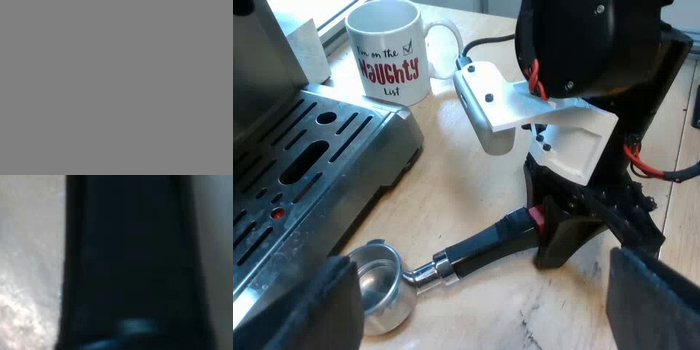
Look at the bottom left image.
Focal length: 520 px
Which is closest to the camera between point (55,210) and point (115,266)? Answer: point (115,266)
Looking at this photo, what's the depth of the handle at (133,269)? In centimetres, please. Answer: 8.1
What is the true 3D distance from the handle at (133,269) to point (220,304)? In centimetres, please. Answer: 4.9
